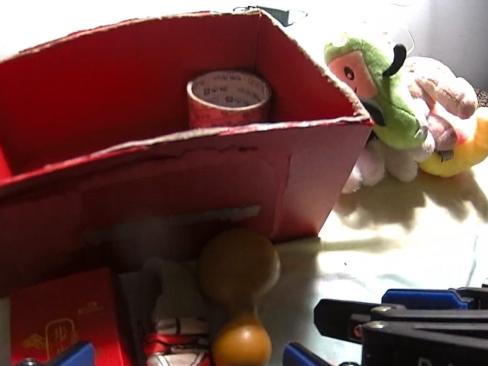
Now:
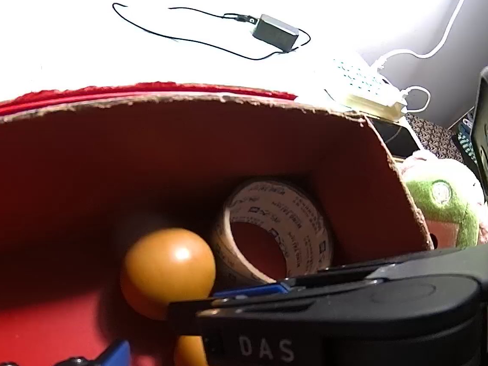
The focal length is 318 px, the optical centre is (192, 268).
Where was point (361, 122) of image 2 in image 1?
[259, 15]
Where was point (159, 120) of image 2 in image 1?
[132, 35]
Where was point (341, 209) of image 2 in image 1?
[269, 70]
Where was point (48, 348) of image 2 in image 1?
hidden
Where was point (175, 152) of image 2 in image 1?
[148, 53]
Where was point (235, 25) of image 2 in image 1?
hidden
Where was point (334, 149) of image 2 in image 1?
[256, 39]
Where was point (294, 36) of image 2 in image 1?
[284, 13]
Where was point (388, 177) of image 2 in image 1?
[275, 31]
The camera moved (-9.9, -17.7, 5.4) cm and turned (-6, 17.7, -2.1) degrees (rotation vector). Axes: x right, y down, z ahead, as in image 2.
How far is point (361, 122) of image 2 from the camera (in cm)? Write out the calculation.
In image 1: (259, 15)
Lens distortion: too large to triangulate
Depth ≈ 15.7 cm
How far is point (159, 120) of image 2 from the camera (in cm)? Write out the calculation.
In image 1: (132, 35)
Lens distortion: too large to triangulate
Depth ≈ 12.9 cm
